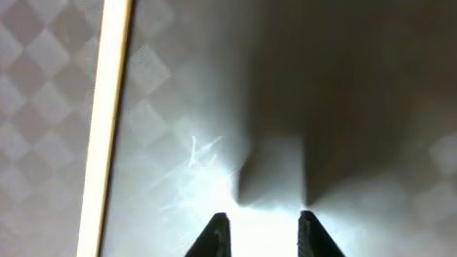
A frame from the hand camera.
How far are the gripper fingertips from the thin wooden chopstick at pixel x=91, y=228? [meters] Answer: 0.077 m
